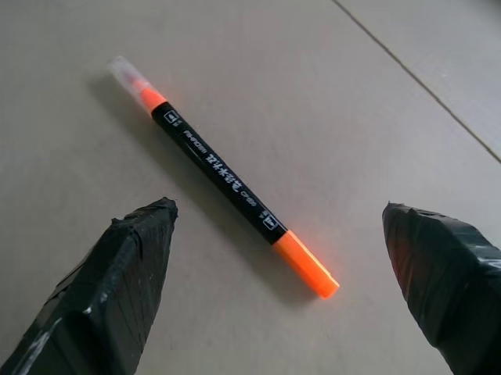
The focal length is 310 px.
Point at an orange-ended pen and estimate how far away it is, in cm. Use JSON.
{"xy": [280, 237], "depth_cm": 13.9}
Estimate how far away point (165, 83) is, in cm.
15.9
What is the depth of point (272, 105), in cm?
16.4
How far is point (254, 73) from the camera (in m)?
0.168
